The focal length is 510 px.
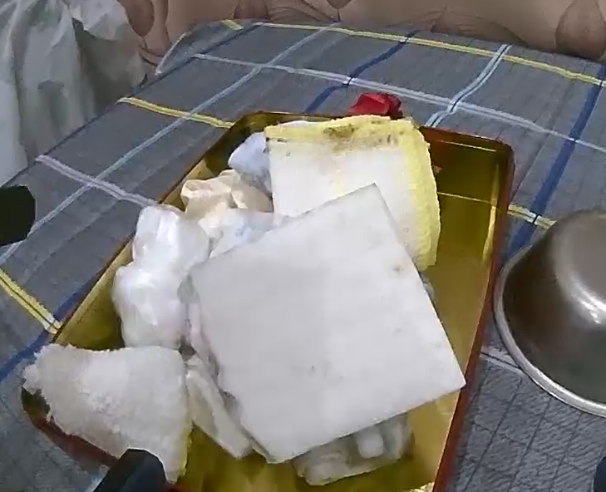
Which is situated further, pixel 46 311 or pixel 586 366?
pixel 46 311

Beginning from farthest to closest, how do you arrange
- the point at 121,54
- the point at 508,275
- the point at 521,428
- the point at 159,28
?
the point at 121,54
the point at 159,28
the point at 508,275
the point at 521,428

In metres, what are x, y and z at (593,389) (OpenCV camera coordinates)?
(0.130, 0.063, 0.198)

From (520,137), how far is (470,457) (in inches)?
10.12

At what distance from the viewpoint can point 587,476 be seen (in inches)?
6.83

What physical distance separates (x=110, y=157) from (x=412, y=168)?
0.969 feet

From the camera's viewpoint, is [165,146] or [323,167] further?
[165,146]

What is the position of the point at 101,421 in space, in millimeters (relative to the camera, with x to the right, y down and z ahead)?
(-75, 60, 167)

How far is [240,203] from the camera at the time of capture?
0.264 meters

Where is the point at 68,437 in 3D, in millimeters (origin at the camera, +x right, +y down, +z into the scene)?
(-93, 70, 173)

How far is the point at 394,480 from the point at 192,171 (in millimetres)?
197

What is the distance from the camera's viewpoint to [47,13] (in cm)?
74.5

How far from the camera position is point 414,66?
1.514 feet

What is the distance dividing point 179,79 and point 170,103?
58 millimetres

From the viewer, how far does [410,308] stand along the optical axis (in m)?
0.151

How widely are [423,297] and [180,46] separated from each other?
0.584 metres

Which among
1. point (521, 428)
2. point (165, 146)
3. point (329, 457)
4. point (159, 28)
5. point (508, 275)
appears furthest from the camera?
point (159, 28)

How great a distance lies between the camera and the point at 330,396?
0.492ft

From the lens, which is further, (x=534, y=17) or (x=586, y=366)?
(x=534, y=17)

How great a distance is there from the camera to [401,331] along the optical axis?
150mm

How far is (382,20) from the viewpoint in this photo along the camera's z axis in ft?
1.808

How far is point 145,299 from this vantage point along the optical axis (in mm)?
228

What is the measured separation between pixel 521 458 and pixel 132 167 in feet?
1.141
